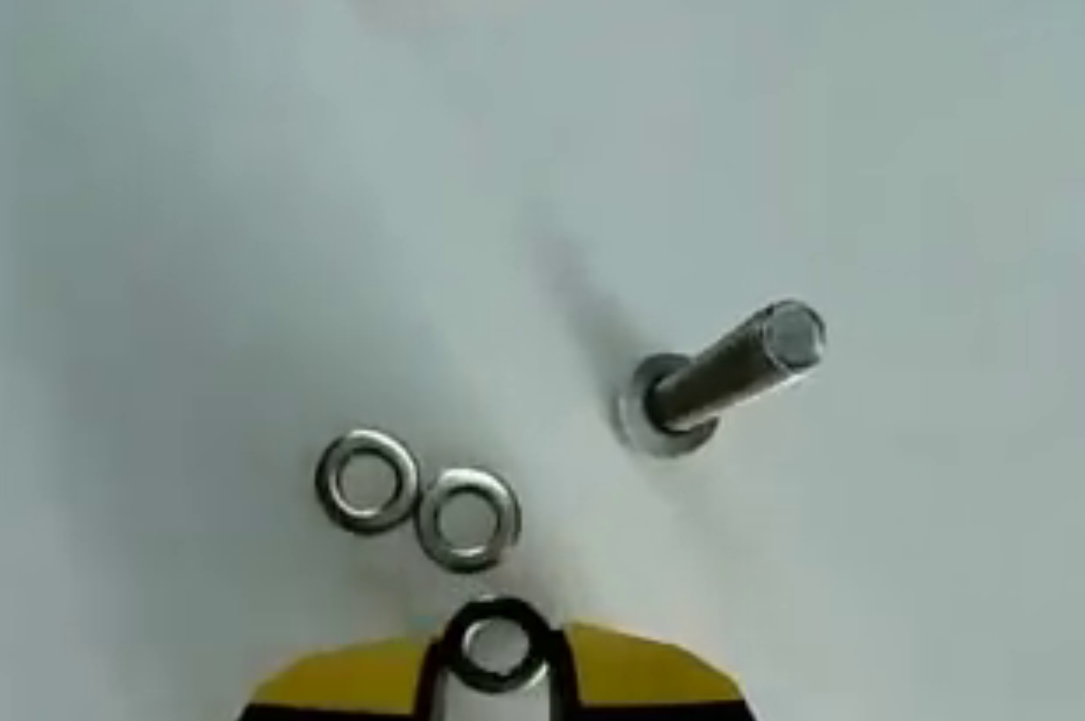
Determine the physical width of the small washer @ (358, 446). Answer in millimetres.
19 millimetres
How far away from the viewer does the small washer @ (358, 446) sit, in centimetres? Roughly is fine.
14 centimetres
